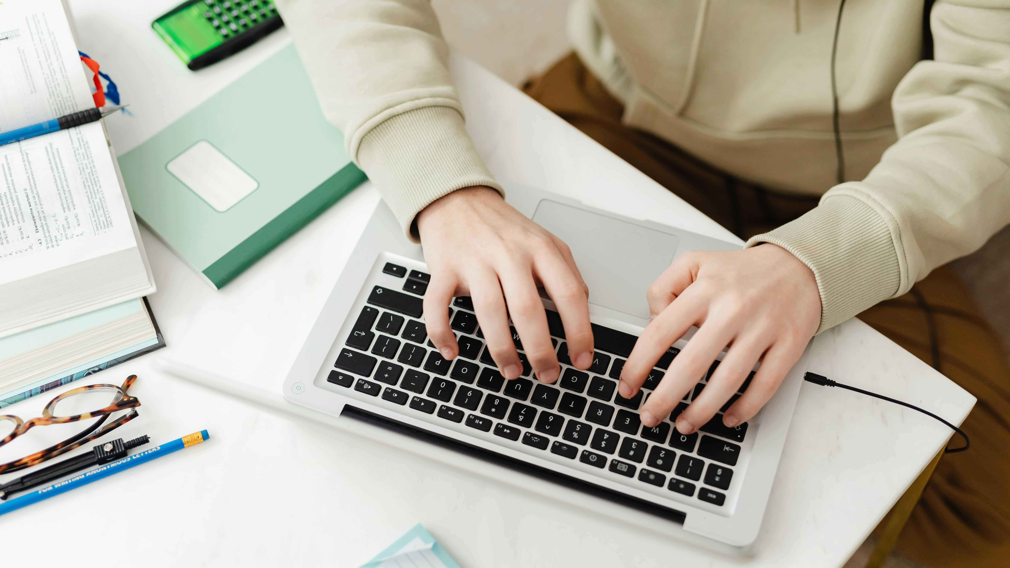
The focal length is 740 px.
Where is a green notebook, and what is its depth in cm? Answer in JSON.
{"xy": [240, 170], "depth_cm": 56.8}
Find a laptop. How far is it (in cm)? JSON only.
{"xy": [526, 410], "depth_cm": 47.6}
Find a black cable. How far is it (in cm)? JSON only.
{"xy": [928, 413], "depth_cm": 48.3}
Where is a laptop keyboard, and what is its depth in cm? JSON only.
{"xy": [530, 403], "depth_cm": 47.8}
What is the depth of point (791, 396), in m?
0.48
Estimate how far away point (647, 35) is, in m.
0.70
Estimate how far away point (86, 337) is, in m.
0.53
